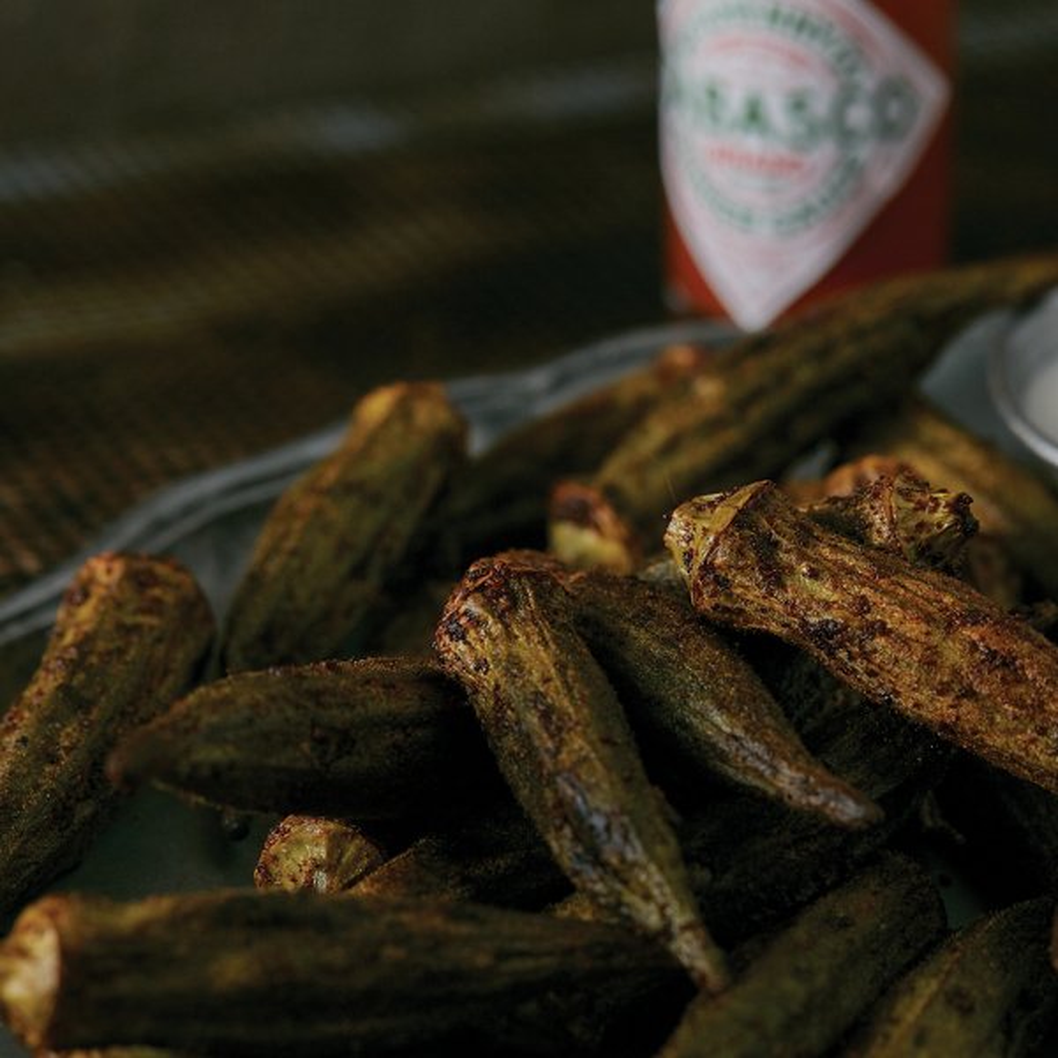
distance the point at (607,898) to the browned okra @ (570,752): 0.8 in.
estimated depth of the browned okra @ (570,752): 14.8 in.
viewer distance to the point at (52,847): 16.6 in.
